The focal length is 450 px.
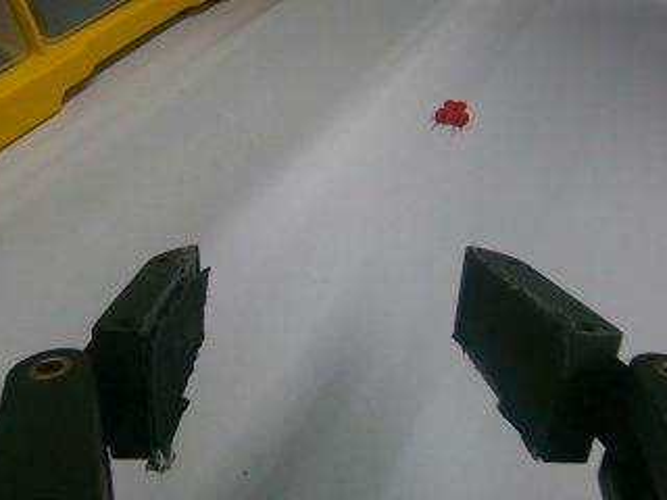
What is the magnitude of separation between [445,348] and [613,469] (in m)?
0.12

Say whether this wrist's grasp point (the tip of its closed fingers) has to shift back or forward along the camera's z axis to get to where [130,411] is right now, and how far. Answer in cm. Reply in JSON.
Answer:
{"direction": "back", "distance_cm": 4.6}

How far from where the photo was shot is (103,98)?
239 mm

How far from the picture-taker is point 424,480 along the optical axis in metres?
0.16

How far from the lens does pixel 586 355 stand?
0.238ft

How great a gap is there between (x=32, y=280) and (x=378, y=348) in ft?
0.48

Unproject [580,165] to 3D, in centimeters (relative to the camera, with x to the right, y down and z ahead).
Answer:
(12.9, -4.5, 25.0)

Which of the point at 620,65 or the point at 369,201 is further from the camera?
the point at 620,65

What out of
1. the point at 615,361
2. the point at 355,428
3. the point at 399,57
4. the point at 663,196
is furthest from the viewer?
the point at 399,57

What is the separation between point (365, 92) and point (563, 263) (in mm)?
139

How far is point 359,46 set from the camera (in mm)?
289

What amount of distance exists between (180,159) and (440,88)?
15.8 centimetres

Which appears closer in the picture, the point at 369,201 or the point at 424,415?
the point at 424,415

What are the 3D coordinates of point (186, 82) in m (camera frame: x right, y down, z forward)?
(-0.085, -0.097, 0.254)

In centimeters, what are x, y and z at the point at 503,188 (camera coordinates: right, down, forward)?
(8.5, -3.1, 23.5)

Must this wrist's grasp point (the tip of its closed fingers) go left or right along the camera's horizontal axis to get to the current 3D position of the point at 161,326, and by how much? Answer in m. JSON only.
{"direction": "left", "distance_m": 0.027}

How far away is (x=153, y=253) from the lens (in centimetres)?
19.2

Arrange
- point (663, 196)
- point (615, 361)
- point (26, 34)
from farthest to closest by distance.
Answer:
point (663, 196), point (26, 34), point (615, 361)

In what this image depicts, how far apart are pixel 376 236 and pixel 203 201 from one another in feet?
0.27

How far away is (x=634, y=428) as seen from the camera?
6.5cm

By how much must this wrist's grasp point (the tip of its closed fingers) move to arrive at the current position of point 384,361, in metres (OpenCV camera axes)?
(0.020, 0.036, 0.064)

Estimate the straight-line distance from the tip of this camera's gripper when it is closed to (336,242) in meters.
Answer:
0.09

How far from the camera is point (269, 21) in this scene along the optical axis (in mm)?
294

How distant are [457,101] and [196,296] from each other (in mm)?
223

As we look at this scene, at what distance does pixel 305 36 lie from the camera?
290 millimetres

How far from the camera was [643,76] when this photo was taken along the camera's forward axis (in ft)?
0.99

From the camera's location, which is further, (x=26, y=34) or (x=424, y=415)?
(x=26, y=34)
